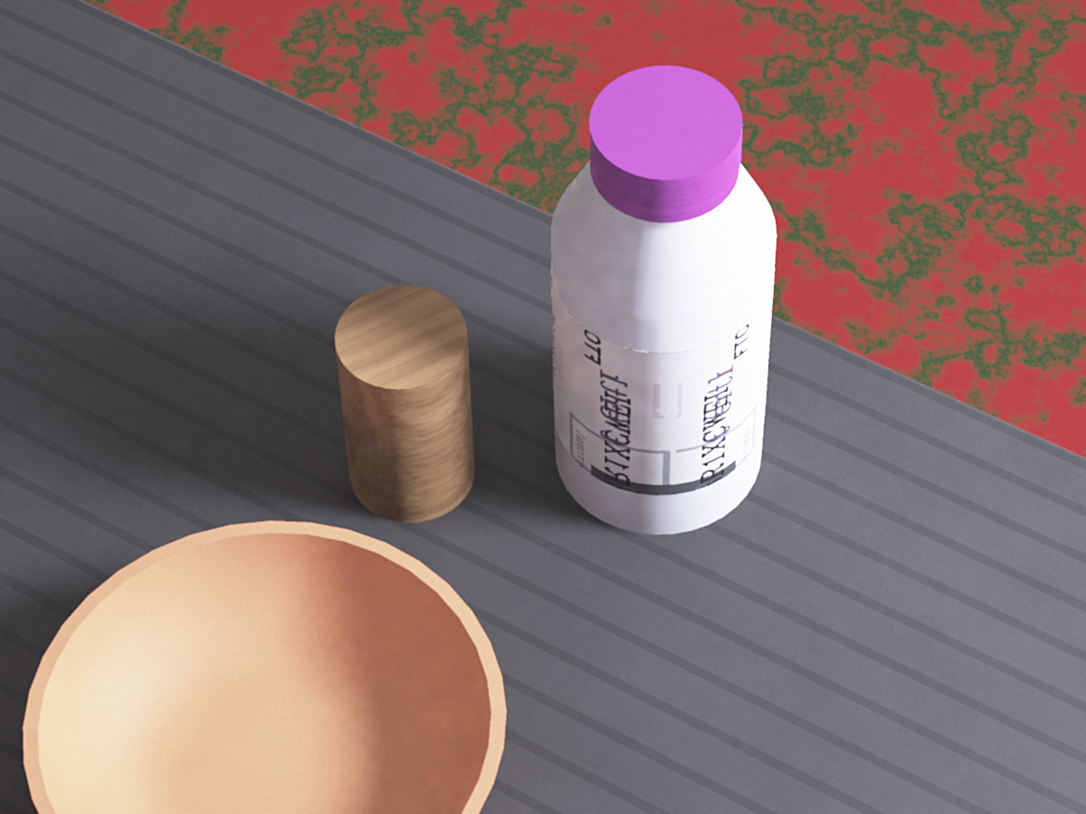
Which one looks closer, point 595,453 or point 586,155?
point 595,453

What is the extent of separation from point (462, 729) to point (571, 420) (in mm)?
73

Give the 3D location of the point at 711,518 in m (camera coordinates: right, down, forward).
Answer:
(0.037, 0.025, 0.702)

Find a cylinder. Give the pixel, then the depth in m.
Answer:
(406, 402), 0.670 m

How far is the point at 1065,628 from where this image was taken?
686mm

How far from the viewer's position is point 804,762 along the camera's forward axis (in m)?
0.667

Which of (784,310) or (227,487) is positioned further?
(784,310)

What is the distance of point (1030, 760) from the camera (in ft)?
2.187

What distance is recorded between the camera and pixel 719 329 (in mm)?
648

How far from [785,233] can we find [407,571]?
1209mm

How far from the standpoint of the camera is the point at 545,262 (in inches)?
29.48

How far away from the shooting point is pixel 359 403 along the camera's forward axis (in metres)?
0.675

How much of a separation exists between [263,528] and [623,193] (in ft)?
0.364

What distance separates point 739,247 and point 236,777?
151 mm

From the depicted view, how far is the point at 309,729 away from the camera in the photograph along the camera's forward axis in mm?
669

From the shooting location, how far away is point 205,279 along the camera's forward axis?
29.41 inches

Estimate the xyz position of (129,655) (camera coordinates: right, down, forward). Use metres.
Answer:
(-0.087, 0.052, 0.670)

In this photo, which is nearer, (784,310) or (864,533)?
(864,533)
